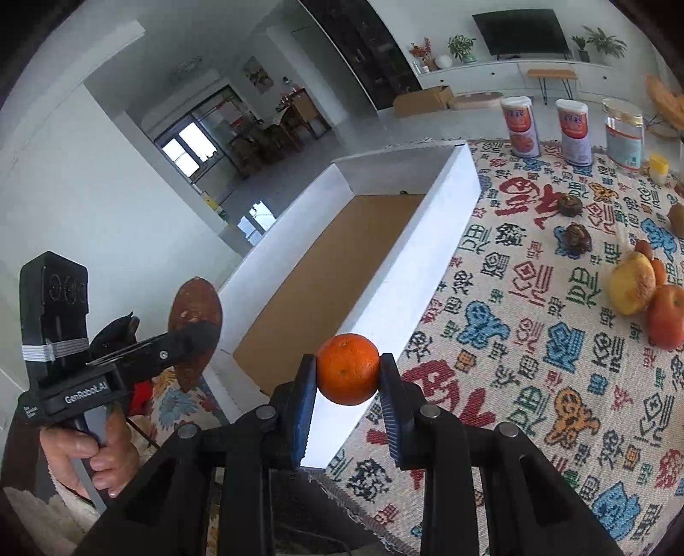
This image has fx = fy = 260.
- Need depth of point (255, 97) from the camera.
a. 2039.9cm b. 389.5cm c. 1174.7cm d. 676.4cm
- b
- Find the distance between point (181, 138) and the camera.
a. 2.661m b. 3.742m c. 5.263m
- b
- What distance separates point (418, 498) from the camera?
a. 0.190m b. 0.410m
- a
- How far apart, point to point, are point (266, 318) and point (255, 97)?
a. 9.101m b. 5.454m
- b
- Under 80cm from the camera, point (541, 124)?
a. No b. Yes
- a
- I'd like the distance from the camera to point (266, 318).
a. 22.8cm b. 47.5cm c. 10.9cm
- b
